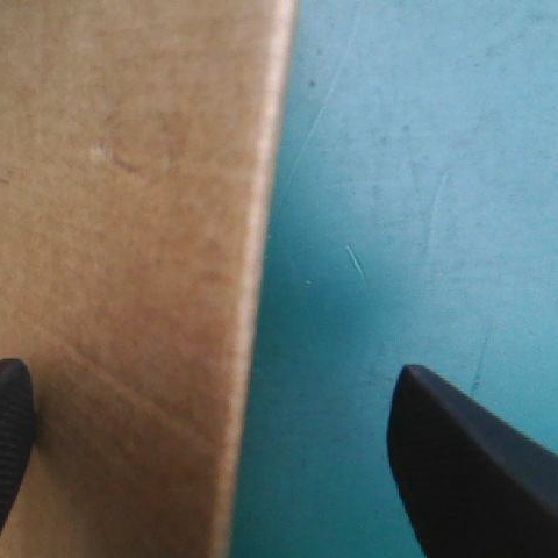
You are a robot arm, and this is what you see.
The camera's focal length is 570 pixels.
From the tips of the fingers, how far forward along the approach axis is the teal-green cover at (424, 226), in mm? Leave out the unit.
65
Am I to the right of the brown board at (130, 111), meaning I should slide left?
Yes
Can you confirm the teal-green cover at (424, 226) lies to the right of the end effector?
Yes
